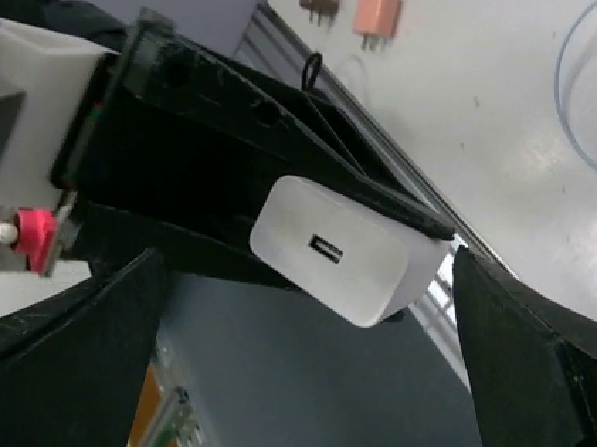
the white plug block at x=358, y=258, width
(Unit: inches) I'd put it at 1.3 in.
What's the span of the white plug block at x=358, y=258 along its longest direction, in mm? 63 mm end to end.
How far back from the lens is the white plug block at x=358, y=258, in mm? The camera is 178 mm from the white plug block at x=358, y=258.
